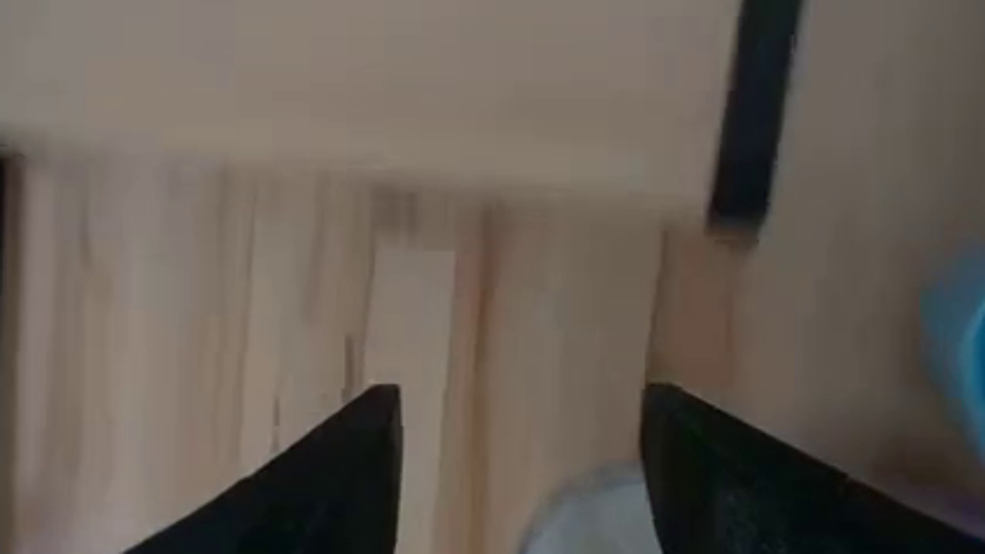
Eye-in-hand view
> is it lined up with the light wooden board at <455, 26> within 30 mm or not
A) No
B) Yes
A)
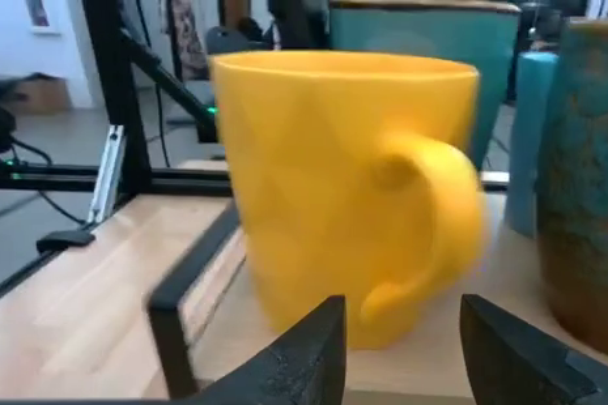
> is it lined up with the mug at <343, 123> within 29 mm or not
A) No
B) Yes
A)
